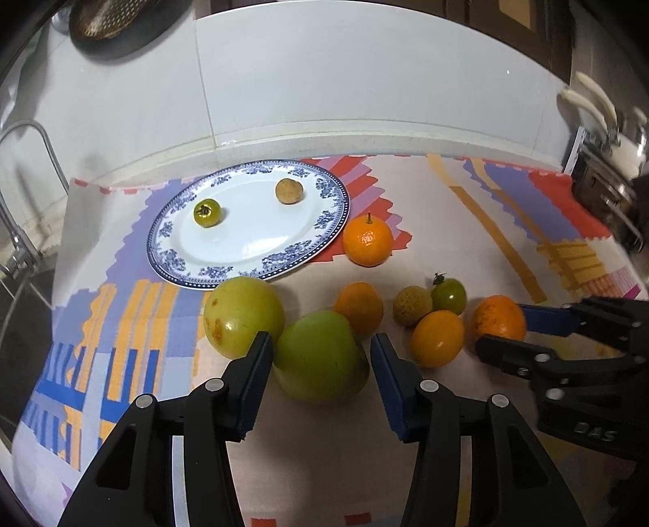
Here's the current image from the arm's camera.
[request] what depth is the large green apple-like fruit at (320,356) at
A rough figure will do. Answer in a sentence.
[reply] The camera sees the large green apple-like fruit at (320,356) at a depth of 4 in.
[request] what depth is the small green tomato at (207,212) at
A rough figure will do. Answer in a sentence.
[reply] The camera sees the small green tomato at (207,212) at a depth of 9 in.
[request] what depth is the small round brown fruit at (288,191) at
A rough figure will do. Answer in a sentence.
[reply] The camera sees the small round brown fruit at (288,191) at a depth of 10 in.
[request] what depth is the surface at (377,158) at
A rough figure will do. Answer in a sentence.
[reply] The camera sees the surface at (377,158) at a depth of 13 in.
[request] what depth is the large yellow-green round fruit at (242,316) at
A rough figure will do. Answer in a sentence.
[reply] The camera sees the large yellow-green round fruit at (242,316) at a depth of 5 in.
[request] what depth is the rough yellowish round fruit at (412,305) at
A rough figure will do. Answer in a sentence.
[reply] The camera sees the rough yellowish round fruit at (412,305) at a depth of 6 in.
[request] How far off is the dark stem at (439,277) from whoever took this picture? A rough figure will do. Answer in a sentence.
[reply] The camera is separated from the dark stem at (439,277) by 6 in.
